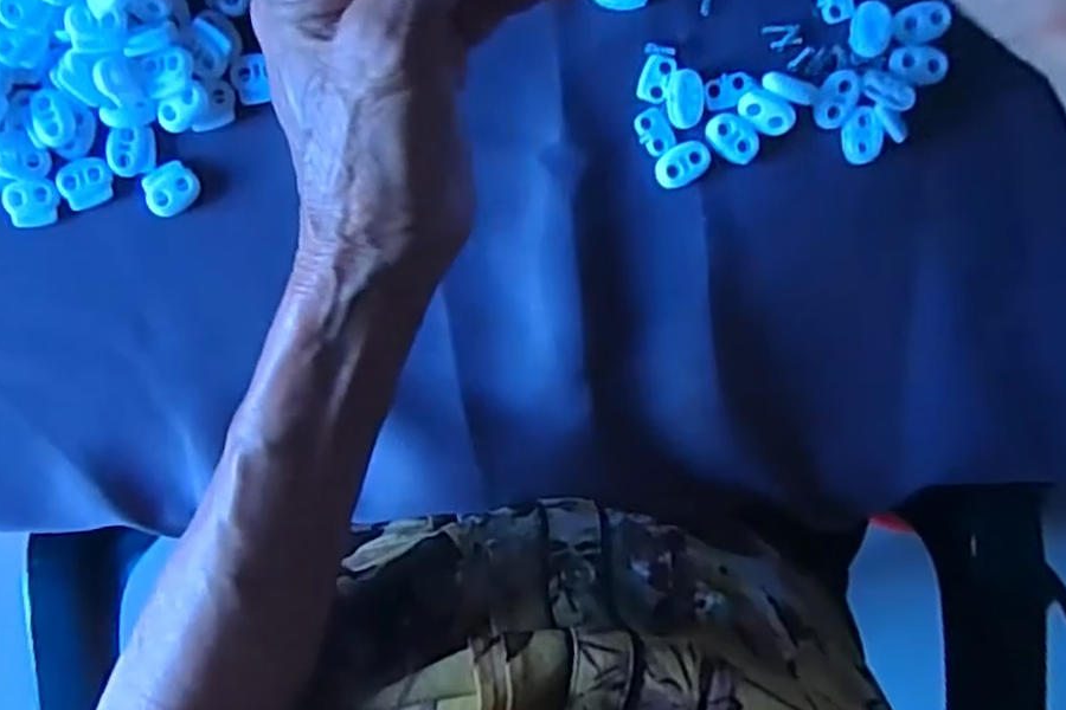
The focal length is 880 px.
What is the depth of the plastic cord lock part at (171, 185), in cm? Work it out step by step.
Endpoints: (145, 203), (197, 175)
Real span ≈ 2.4 cm
Apparent span = √((197 − 145)² + (203 − 175)²) = 59 px
Distance from the camera = focal length × real span ÷ apparent span = 880 × 2.4 ÷ 59 = 35.8 cm
